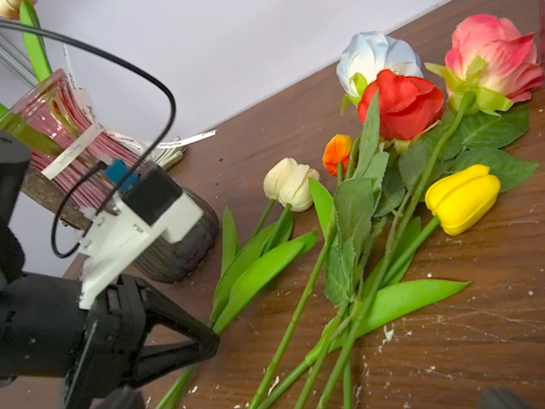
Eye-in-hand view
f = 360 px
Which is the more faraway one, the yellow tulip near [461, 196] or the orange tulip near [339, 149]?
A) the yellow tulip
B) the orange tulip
B

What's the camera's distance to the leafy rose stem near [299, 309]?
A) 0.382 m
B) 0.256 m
B

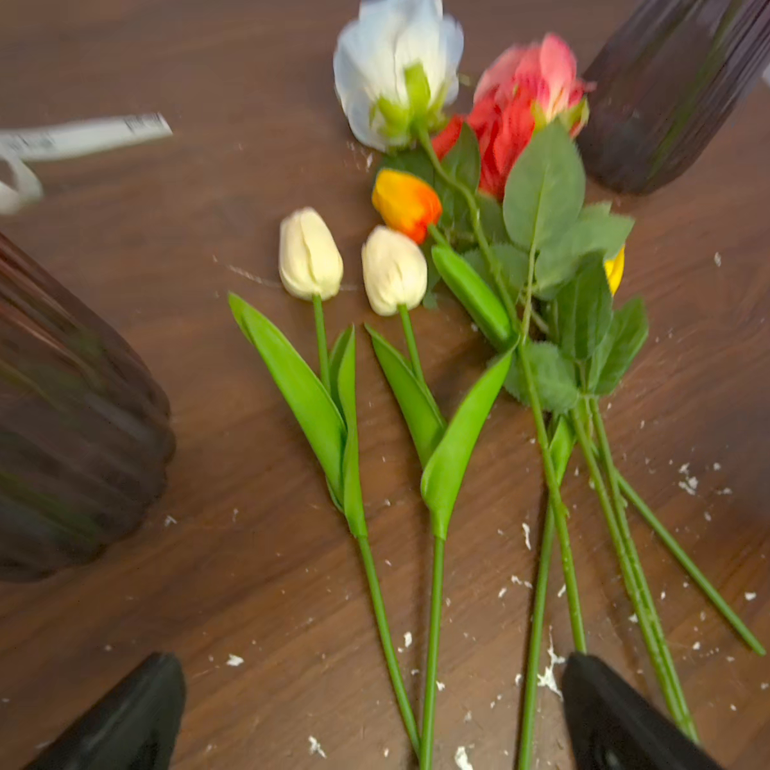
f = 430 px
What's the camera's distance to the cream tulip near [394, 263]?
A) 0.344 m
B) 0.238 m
B

